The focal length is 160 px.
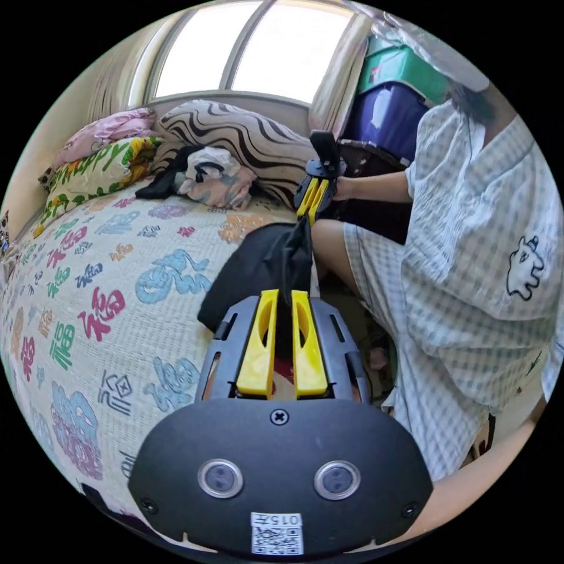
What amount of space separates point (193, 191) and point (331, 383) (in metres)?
0.727

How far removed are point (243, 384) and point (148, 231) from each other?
549 millimetres

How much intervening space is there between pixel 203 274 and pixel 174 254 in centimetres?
11.1

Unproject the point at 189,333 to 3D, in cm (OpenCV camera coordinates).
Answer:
(-17.0, 8.2, 26.0)

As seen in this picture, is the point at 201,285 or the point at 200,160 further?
the point at 200,160

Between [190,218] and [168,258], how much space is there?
0.657 feet

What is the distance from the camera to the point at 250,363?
0.070m

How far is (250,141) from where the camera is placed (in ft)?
1.615

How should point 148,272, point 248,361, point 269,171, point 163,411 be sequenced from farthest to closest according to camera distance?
point 269,171, point 148,272, point 163,411, point 248,361

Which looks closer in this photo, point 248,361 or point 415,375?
point 248,361

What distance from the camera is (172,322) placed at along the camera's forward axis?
0.260 meters

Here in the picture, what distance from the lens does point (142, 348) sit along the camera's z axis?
213mm

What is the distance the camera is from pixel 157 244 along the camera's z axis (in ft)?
1.183

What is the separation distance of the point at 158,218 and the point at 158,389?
0.520 meters

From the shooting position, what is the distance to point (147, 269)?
0.305m

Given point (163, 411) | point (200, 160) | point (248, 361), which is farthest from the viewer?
point (200, 160)

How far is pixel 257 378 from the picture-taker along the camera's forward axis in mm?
64

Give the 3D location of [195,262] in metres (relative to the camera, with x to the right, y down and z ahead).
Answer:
(-0.214, -0.060, 0.359)

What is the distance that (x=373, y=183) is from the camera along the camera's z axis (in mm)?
338

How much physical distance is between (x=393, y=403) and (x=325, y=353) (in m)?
0.345

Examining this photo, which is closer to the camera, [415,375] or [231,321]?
[231,321]

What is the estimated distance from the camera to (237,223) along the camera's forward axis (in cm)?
50.1

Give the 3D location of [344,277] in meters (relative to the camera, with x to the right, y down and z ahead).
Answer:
(0.187, -0.033, 0.495)
